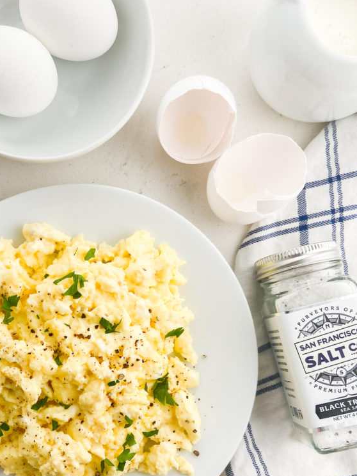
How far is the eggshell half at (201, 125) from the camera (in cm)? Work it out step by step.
Edge pixels: (196, 76), (196, 164)
True size ≈ 5.0 cm
Size in the image = 164 − 76 = 88 px
Focal length ≈ 810 px
Distance from the camera = focal length × true size ÷ size in the image = 810 × 5.0 ÷ 88 = 46.0 cm
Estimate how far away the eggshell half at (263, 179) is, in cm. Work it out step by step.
Edge pixels: (207, 180), (305, 180)
True size ≈ 5.6 cm
Size in the image = 305 − 207 = 98 px
Distance from the camera = focal length × true size ÷ size in the image = 810 × 5.6 ÷ 98 = 46.3 cm
